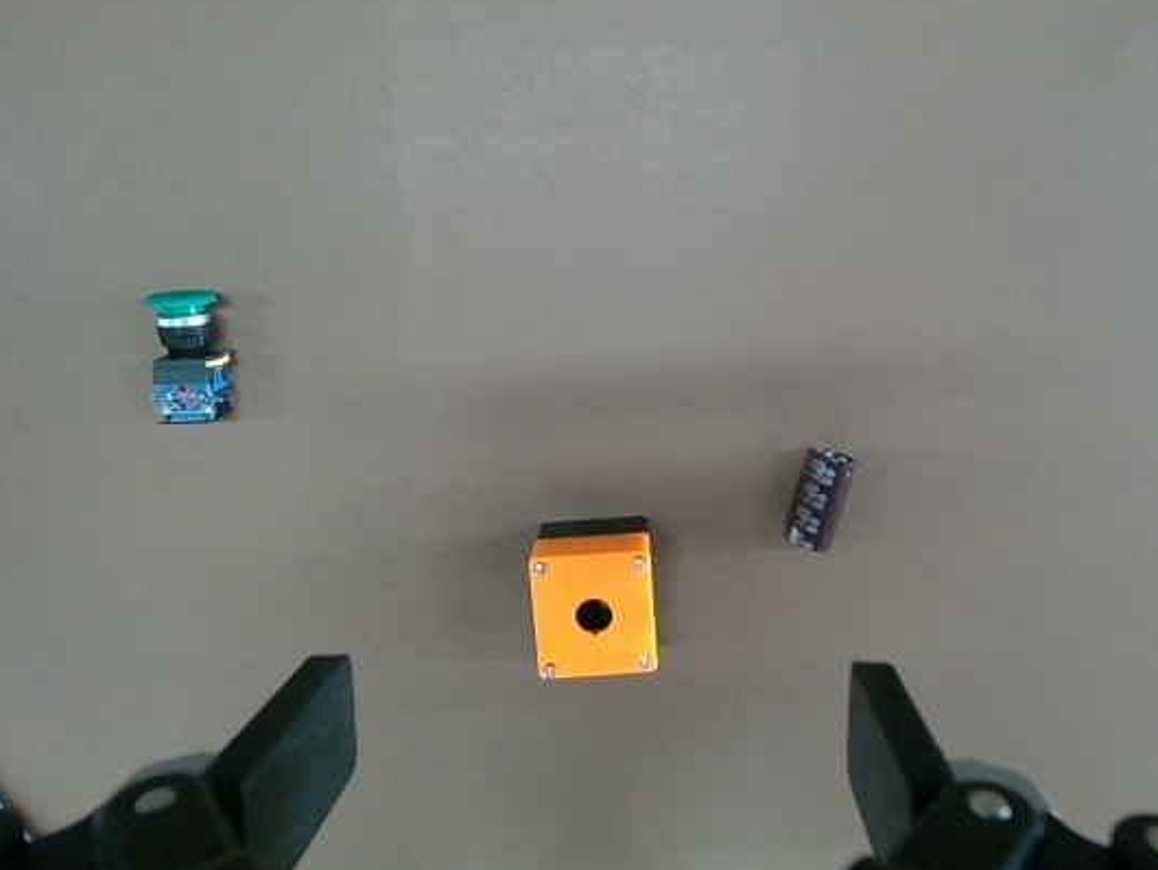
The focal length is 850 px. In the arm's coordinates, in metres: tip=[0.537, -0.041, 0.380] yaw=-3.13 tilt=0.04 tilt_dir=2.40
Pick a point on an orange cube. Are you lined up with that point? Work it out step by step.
Orange cube: pixel (593, 604)
Spot straight below the gripper: (625, 383)
Gap right in the image ~ -0.023 m
Gap up in the image ~ -0.132 m
Image right, in the arm's axes = (cos(yaw), sin(yaw)) = (cos(-3.13), sin(-3.13)) = (-1.000, -0.012)
Image up, in the arm's axes = (-sin(yaw), cos(yaw)) = (0.012, -1.000)
Move = gap right * image right + gap up * image up = -0.023 * (-1.000, -0.012) + (-0.132) * (0.012, -1.000) = (0.021, 0.132) m
New position = tip + move = (0.537, -0.041) + (0.021, 0.132) = (0.558, 0.091) m
Length of the move = sqrt(0.021**2 + 0.132**2) = 0.134 m
Lined up (within 0.02 m)? 0.134 >= 0.02, so no
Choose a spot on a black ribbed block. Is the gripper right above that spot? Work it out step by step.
Black ribbed block: pixel (820, 499)
Spot straight below the gripper: (625, 383)
Gap right in the image ~ 0.122 m
Gap up in the image ~ -0.074 m
Image right, in the arm's axes = (cos(yaw), sin(yaw)) = (cos(-3.13), sin(-3.13)) = (-1.000, -0.012)
Image up, in the arm's axes = (-sin(yaw), cos(yaw)) = (0.012, -1.000)
Move = gap right * image right + gap up * image up = 0.122 * (-1.000, -0.012) + (-0.074) * (0.012, -1.000) = (-0.123, 0.073) m
New position = tip + move = (0.537, -0.041) + (-0.123, 0.073) = (0.414, 0.032) m
Length of the move = sqrt((-0.123)**2 + 0.073**2) = 0.143 m
Lined up (within 0.02 m)? 0.143 >= 0.02, so no
